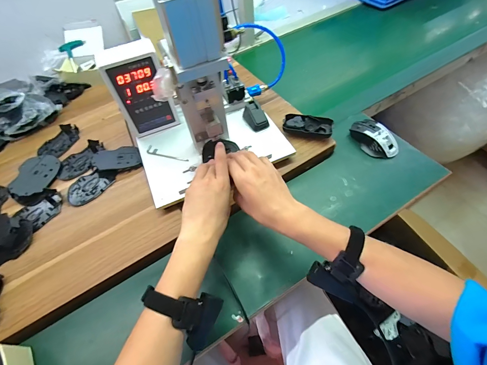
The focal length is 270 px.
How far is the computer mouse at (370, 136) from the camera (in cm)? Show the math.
Endpoints: (356, 121), (392, 157)
Actual size ≈ 11.7 cm
Size in the image = √((392 - 356)² + (157 - 121)²) = 51 px
Depth = focal length · actual size / size in the image = 270 · 11.7 / 51 = 61.9 cm
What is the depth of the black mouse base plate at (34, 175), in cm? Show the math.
Endpoints: (49, 155), (22, 196)
Actual size ≈ 10.9 cm
Size in the image = √((49 - 22)² + (196 - 155)²) = 49 px
Depth = focal length · actual size / size in the image = 270 · 10.9 / 49 = 60.1 cm
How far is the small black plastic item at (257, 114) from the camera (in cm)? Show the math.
Endpoints: (246, 103), (262, 130)
Actual size ≈ 7.1 cm
Size in the image = √((262 - 246)² + (130 - 103)²) = 31 px
Depth = focal length · actual size / size in the image = 270 · 7.1 / 31 = 61.8 cm
